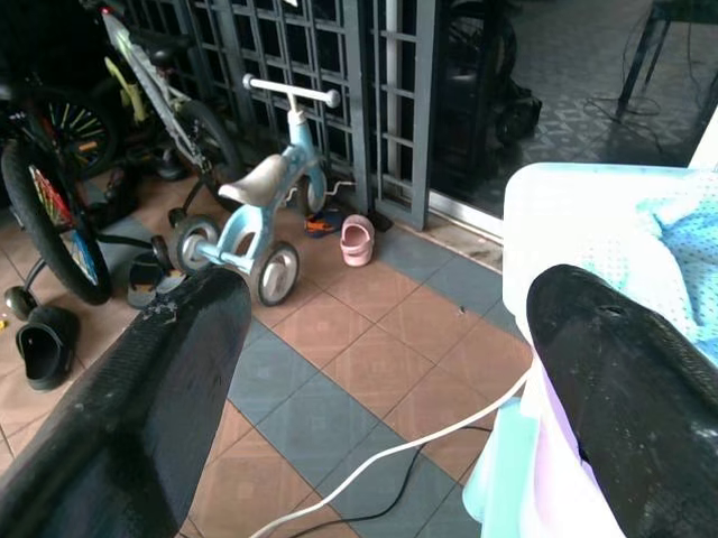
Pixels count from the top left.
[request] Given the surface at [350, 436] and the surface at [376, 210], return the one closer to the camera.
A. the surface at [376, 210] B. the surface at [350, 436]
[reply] B
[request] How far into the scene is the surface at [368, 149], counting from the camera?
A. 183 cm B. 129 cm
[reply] B
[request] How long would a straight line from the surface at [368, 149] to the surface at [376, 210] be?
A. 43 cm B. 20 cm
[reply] B
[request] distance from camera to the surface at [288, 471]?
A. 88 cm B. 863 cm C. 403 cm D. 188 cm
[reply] A
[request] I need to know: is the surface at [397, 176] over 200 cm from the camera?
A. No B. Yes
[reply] A
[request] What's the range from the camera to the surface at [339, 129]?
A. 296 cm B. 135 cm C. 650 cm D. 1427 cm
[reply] B
